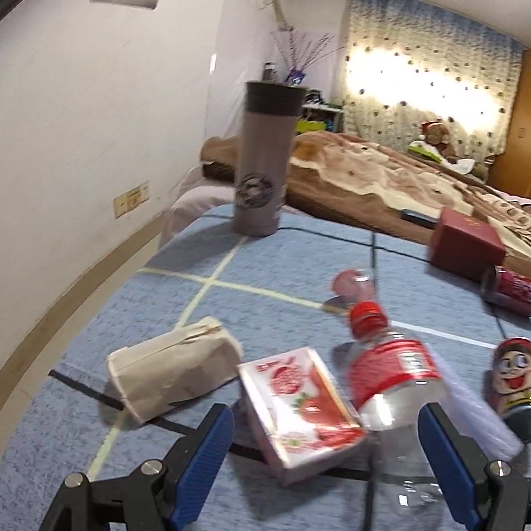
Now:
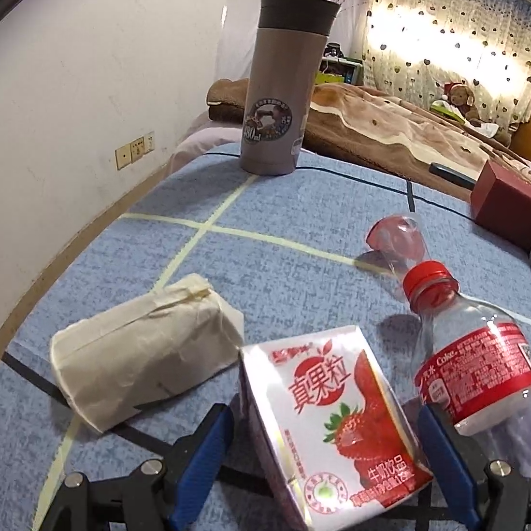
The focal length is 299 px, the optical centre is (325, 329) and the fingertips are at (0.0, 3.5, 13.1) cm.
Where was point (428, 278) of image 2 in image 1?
[362, 314]
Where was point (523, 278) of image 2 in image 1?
[471, 307]
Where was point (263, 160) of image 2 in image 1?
[252, 224]
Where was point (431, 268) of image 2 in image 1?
[366, 307]
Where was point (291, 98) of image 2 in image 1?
[272, 172]
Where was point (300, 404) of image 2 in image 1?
[275, 394]
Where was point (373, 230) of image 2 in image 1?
[336, 280]
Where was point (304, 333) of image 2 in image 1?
[280, 354]
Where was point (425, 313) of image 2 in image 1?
[362, 338]
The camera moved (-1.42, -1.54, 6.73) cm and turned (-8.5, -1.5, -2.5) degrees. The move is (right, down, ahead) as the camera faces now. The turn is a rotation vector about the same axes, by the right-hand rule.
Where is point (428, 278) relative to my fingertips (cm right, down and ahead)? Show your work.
In image 1: (362, 314)
Lens distortion: too large to triangulate
Estimated depth ≈ 14.9 cm
Right of the camera ≈ 5.4 cm
Down from the camera ≈ -2.7 cm
Offset = (right, down, depth) − fingertips = (5.4, -2.7, 14.9) − (0.0, 3.5, 13.1) = (5.4, -6.2, 1.8) cm
Between the fingers? no
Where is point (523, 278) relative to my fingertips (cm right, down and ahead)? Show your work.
In image 1: (471, 307)
Lens distortion: too large to triangulate
Estimated depth ≈ 25.1 cm
Right of the camera ≈ 20.1 cm
Down from the camera ≈ -5.2 cm
Offset = (right, down, depth) − fingertips = (20.1, -5.2, 25.1) − (0.0, 3.5, 13.1) = (20.1, -8.7, 12.0) cm
Between the fingers? no
